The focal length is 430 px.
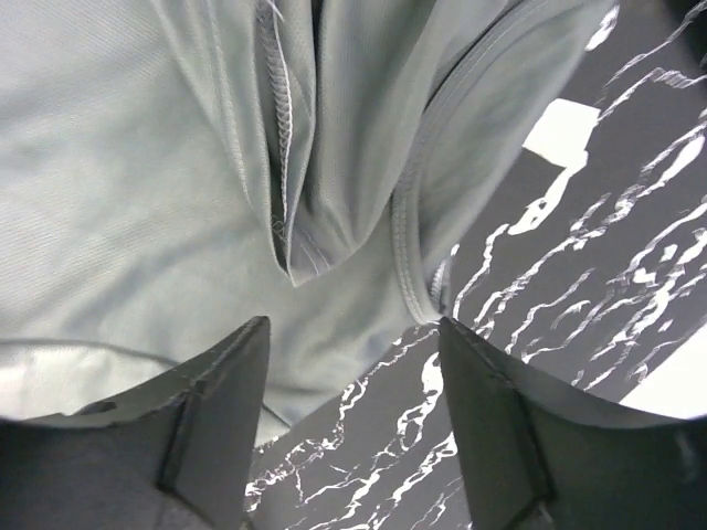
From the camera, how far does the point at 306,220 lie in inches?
7.78

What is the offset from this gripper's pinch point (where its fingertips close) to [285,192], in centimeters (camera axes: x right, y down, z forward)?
(-2.9, -5.2, 3.7)

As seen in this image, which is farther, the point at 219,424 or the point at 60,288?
the point at 60,288

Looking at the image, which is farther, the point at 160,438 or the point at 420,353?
the point at 420,353

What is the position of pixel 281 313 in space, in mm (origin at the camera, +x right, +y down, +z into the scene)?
(-39, 22, 220)

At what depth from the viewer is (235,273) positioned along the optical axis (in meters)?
0.202

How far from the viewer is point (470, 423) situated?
11.0 cm

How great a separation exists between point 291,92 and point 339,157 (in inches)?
1.31

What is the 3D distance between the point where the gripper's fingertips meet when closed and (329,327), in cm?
8.4

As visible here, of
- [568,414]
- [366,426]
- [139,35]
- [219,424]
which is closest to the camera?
[568,414]

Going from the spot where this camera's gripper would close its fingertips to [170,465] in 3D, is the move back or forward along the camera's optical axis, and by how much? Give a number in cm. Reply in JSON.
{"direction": "back", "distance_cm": 7.8}

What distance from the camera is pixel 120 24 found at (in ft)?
0.473

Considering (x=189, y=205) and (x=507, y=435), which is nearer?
(x=507, y=435)

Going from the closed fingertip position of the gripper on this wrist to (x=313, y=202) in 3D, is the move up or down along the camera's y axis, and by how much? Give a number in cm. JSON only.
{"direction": "up", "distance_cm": 4.9}

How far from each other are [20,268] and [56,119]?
0.066 m

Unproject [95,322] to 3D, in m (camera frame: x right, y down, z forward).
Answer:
(-0.120, 0.024, 0.196)

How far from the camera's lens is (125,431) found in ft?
0.191

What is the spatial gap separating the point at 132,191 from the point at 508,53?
0.166m

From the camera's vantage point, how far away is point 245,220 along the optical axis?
0.624 feet

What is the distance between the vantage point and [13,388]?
7.96 inches

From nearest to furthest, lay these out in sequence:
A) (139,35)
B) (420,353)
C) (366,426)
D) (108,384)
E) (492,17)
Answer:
(139,35), (492,17), (108,384), (420,353), (366,426)

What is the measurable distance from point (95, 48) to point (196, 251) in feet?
0.273

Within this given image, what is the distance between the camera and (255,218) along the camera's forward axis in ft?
0.626

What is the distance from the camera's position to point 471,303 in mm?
250

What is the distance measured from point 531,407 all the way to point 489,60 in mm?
158

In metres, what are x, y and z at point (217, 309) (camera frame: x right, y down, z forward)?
(-0.068, 0.019, 0.209)

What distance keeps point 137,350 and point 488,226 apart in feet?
0.613
